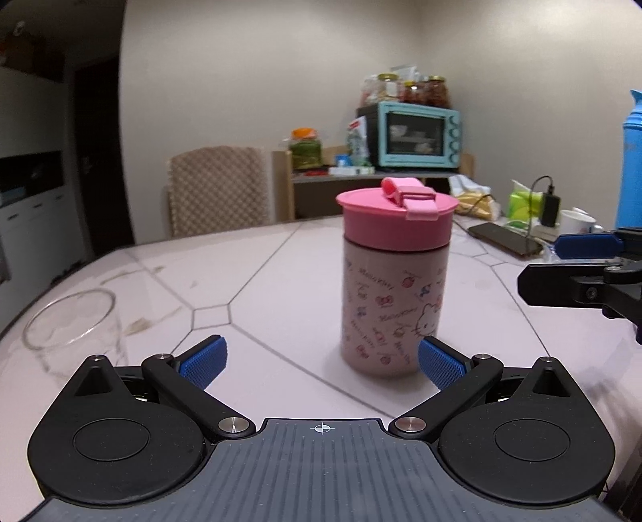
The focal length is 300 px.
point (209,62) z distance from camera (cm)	105.7
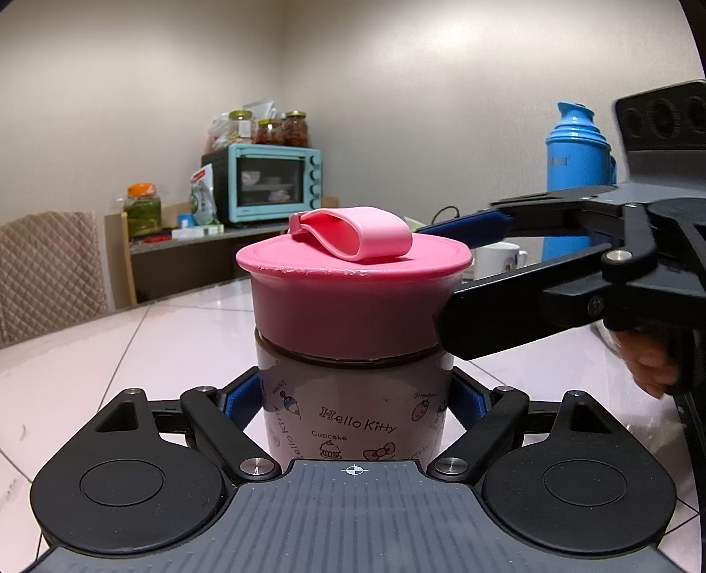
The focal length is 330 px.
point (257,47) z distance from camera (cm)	122.4
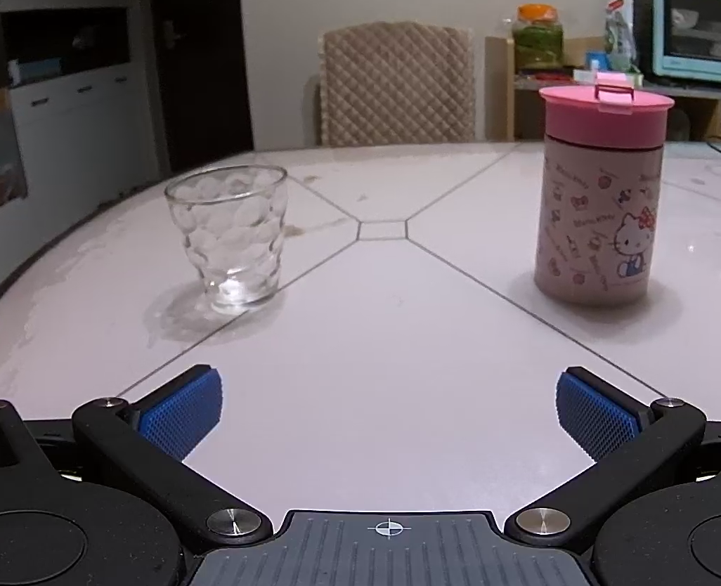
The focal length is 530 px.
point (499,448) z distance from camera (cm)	22.9
